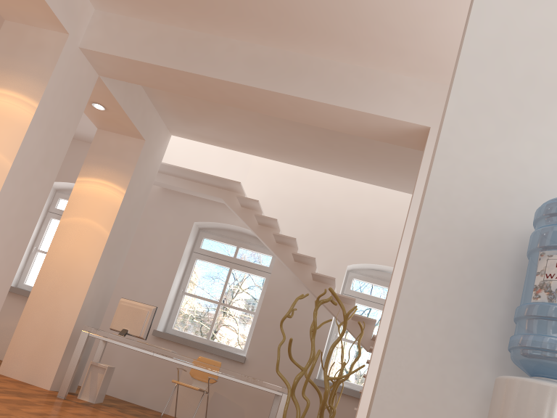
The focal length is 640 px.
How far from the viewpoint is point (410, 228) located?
4934mm

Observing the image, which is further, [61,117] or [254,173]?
[254,173]

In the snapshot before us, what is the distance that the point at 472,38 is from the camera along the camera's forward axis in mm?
2645

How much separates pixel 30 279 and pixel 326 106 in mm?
6578

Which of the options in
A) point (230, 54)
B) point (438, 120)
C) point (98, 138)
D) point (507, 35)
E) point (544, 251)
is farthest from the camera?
point (98, 138)

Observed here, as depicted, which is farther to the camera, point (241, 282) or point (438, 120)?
point (241, 282)

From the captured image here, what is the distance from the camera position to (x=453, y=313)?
231 cm

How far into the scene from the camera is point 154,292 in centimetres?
906

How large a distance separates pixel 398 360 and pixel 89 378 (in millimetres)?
5517

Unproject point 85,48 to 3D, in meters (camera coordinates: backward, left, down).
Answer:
(-5.72, 1.71, -1.42)

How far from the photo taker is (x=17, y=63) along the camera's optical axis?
18.1ft

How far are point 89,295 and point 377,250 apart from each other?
154 inches

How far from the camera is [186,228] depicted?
30.5 feet

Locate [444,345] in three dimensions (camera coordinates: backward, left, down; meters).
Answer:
(-2.28, -0.59, 0.49)

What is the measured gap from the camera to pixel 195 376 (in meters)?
8.18

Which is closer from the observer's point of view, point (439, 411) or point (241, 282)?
point (439, 411)

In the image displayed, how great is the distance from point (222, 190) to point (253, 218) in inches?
23.1

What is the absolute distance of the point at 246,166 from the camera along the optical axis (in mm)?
9514

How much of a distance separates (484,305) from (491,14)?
1212 millimetres

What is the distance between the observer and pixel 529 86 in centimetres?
255

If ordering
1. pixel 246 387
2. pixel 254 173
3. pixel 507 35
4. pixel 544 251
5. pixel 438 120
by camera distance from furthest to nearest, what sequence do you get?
pixel 254 173 > pixel 246 387 > pixel 438 120 > pixel 507 35 > pixel 544 251

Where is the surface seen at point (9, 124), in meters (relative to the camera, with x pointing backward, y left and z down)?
(-5.33, 2.23, -0.70)

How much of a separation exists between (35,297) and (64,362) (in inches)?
31.3
